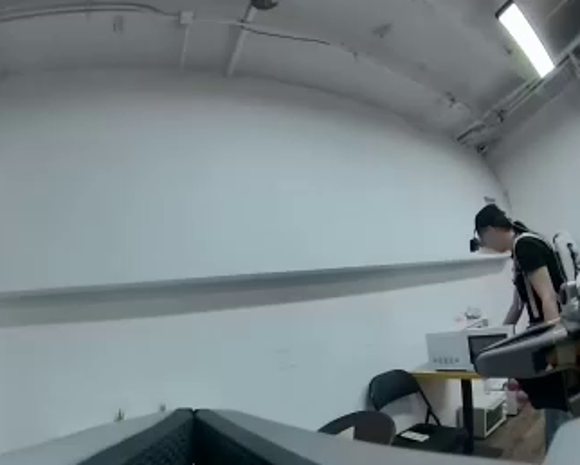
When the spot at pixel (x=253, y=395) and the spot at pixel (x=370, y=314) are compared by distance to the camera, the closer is the spot at pixel (x=253, y=395).
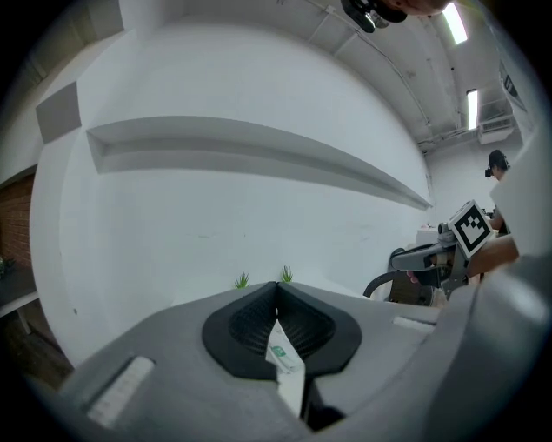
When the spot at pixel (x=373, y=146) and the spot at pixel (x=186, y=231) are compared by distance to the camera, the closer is the spot at pixel (x=186, y=231).
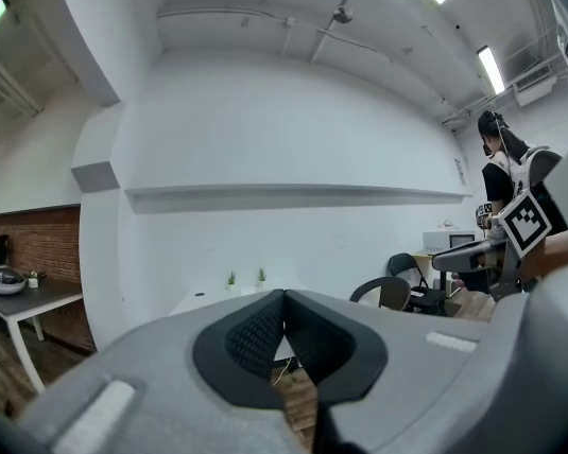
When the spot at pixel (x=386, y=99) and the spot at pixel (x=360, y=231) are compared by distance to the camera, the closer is the spot at pixel (x=360, y=231).
